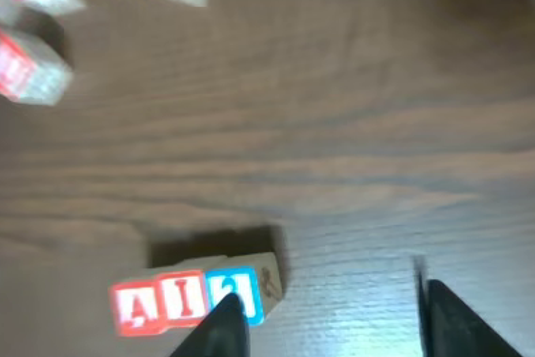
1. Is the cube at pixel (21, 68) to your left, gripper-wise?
Yes.
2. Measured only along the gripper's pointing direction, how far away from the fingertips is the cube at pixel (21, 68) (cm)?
Approx. 18.7 cm.
